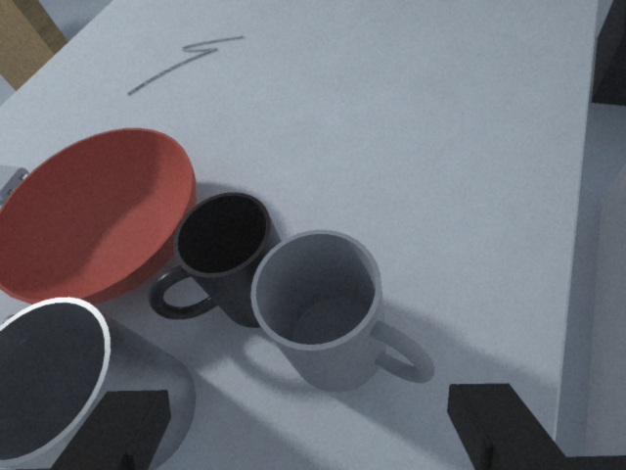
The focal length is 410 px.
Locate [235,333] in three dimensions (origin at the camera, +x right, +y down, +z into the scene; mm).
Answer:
(-62, 78, 326)

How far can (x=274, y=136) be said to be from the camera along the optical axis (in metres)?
0.44

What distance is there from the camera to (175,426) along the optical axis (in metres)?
0.27

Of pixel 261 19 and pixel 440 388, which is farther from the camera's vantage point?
pixel 261 19

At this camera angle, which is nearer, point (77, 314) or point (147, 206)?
point (77, 314)

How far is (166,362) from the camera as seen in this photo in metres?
0.28

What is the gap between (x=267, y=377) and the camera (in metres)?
0.30

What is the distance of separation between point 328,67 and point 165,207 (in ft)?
0.83

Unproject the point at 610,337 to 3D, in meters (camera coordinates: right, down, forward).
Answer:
(0.674, 0.231, 0.923)

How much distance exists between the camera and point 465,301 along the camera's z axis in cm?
30.6

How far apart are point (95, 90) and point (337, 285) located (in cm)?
46.5

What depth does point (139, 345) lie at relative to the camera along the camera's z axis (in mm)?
250

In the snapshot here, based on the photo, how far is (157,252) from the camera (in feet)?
1.03

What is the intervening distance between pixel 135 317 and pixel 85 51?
0.48 meters

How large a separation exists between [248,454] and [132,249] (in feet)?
0.71

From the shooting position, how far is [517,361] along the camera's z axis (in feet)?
0.91

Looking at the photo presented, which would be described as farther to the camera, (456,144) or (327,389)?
(456,144)

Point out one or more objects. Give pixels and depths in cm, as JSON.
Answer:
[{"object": "plug", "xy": [10, 179], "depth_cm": 45.7}, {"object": "mug", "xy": [326, 306], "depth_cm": 31.9}, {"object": "bowl", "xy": [96, 217], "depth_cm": 41.5}]
